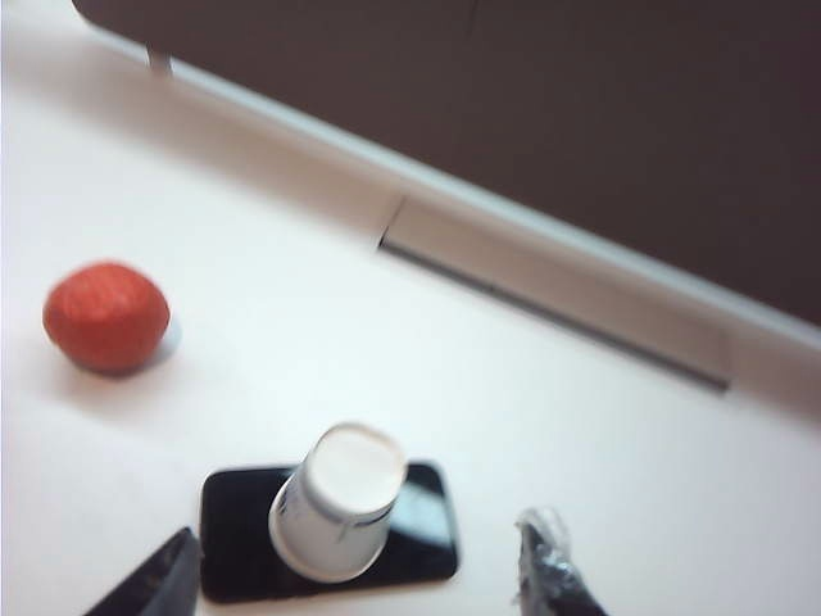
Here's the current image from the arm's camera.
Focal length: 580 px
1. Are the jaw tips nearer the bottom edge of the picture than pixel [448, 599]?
No
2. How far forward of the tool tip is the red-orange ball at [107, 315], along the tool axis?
Approx. 9.7 in
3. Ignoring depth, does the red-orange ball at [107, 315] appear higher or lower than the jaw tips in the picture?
Higher
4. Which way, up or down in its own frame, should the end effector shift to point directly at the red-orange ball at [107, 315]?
Down
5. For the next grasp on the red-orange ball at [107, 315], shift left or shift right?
Left
